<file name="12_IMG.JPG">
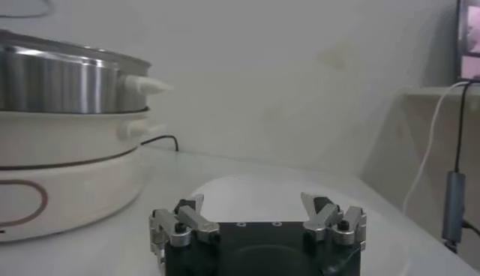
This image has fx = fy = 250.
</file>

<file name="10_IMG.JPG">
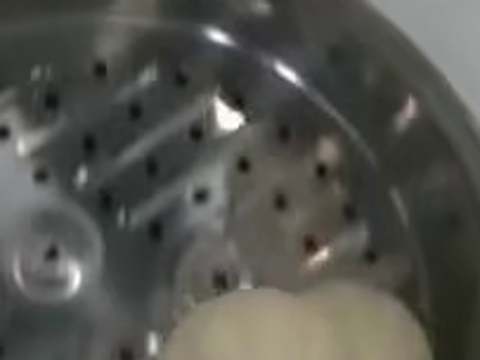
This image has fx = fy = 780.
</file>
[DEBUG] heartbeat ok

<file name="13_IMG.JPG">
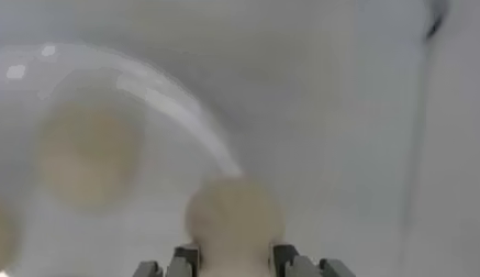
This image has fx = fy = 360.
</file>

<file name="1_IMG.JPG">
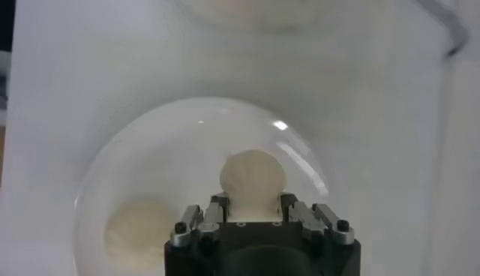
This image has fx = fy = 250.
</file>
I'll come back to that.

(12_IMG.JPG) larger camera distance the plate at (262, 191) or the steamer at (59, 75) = the plate
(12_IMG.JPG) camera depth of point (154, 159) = 619 mm
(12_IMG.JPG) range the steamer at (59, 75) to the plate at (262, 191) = 369 mm
